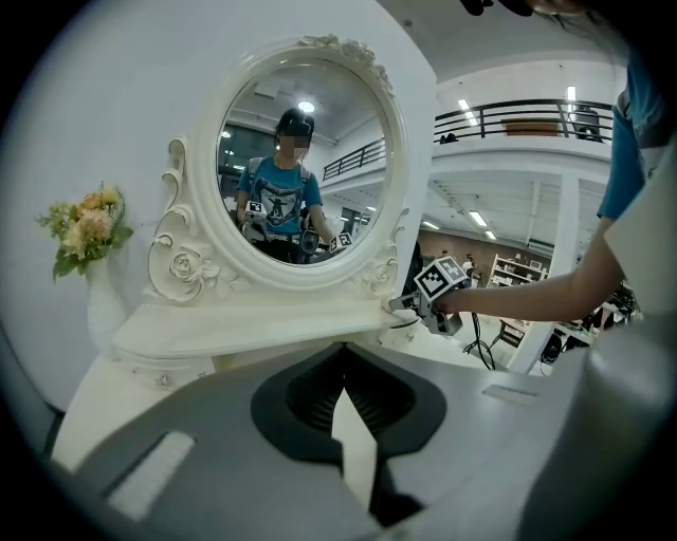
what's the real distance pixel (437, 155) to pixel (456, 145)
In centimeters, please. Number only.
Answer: 35.6
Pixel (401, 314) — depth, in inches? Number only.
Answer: 18.0
